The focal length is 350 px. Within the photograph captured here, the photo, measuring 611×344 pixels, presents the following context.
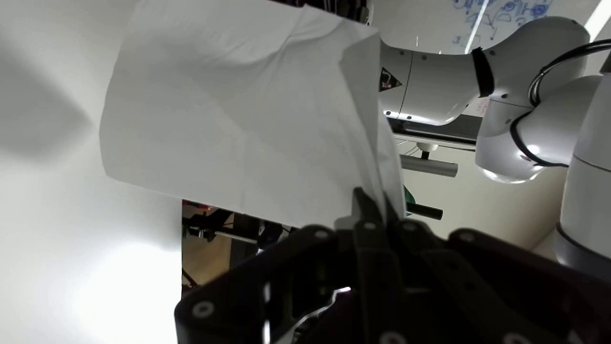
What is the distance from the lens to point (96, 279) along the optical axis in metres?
0.308

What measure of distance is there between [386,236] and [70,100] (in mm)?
241

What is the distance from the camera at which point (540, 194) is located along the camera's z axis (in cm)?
310.6

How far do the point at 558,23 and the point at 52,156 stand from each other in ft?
2.142

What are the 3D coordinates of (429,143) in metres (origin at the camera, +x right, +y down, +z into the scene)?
(0.450, -0.113, 1.292)

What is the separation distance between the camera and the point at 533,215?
3221mm

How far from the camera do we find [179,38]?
204mm

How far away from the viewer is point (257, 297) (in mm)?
91

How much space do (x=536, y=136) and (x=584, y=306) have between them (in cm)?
54.5

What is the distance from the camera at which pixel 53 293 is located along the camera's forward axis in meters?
0.264

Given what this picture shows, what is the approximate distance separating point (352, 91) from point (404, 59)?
0.411 meters

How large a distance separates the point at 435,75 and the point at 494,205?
3.096 meters

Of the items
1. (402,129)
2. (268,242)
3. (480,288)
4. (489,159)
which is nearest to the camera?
(480,288)

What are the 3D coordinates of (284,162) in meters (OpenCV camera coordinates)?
(-0.013, -0.006, 0.196)

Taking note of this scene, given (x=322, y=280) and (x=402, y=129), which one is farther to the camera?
(x=402, y=129)

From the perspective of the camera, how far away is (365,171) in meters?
0.168

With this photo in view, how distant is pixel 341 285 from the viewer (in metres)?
0.126

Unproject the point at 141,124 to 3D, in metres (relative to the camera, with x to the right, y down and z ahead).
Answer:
(-0.101, -0.030, 0.214)

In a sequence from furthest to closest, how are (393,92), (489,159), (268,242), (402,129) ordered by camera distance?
(402,129) → (489,159) → (393,92) → (268,242)

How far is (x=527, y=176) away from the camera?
593mm

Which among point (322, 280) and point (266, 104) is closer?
point (322, 280)

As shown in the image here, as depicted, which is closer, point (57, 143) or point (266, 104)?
point (266, 104)

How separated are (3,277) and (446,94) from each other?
54.8 centimetres
